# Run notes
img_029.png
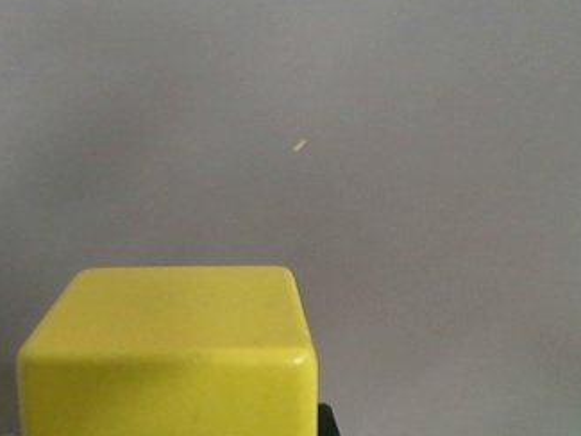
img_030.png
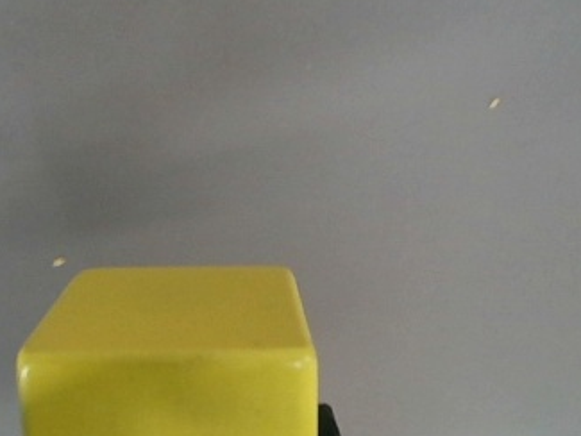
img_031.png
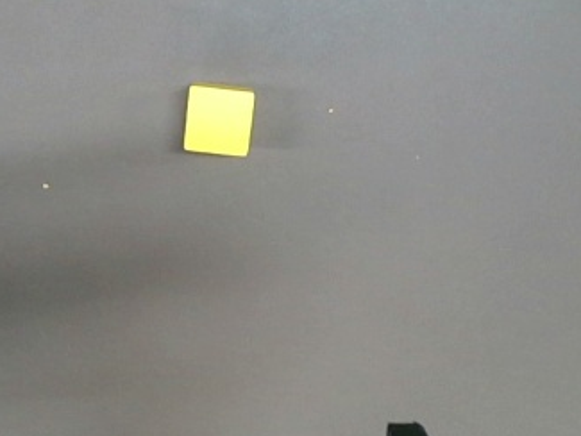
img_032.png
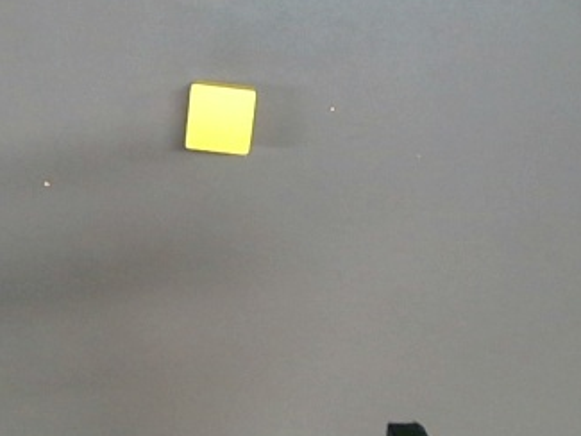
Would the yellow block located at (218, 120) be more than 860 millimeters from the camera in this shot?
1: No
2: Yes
1
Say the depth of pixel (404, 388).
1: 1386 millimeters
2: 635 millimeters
2
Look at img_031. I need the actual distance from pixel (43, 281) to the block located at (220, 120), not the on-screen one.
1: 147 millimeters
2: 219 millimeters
2
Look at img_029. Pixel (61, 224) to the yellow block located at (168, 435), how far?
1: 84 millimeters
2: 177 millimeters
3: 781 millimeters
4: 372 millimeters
4
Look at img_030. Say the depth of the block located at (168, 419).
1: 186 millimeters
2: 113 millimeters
2
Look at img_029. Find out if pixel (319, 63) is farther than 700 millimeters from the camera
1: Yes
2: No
2
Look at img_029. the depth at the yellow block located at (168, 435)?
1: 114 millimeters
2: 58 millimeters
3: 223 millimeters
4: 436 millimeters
1
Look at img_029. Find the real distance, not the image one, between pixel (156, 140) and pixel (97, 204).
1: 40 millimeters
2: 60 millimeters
2
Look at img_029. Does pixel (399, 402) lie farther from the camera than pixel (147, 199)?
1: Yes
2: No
1
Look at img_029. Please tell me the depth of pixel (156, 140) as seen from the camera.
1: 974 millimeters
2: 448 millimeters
2
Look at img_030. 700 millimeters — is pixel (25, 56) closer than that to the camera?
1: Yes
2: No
1
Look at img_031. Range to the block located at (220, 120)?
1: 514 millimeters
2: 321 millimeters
1
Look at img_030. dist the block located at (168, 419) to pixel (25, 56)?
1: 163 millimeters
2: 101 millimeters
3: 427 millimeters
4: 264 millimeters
4
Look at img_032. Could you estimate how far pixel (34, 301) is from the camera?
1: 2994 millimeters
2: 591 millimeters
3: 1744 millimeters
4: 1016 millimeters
2
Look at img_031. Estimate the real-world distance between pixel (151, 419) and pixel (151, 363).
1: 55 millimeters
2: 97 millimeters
1
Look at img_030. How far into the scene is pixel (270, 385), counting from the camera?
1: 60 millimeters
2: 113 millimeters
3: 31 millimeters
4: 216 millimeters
2
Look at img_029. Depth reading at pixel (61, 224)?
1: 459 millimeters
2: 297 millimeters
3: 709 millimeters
1
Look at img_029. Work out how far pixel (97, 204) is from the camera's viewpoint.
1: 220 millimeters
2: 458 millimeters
2
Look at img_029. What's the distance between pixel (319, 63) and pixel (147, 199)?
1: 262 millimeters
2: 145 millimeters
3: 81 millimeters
2
